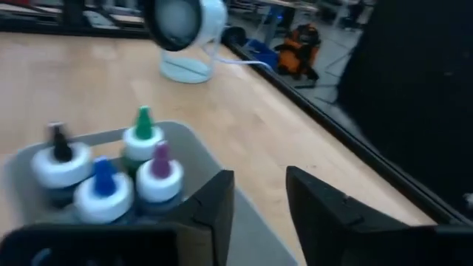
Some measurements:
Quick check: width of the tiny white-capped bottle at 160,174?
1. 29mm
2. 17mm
1
